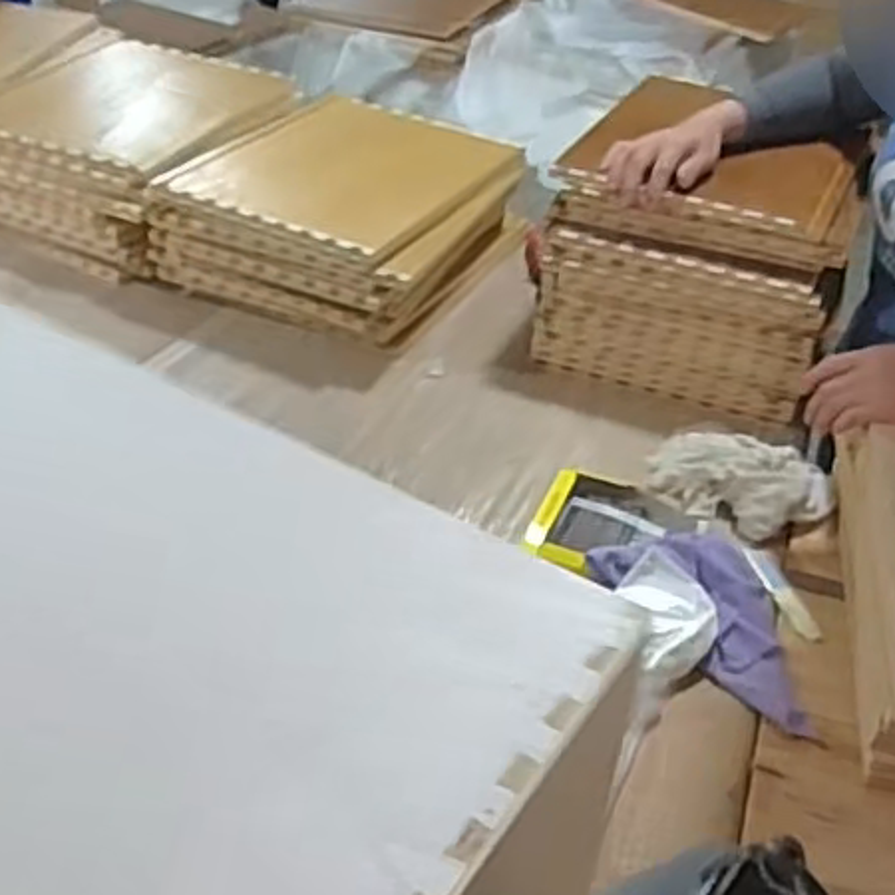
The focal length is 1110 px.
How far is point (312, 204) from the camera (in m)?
1.22
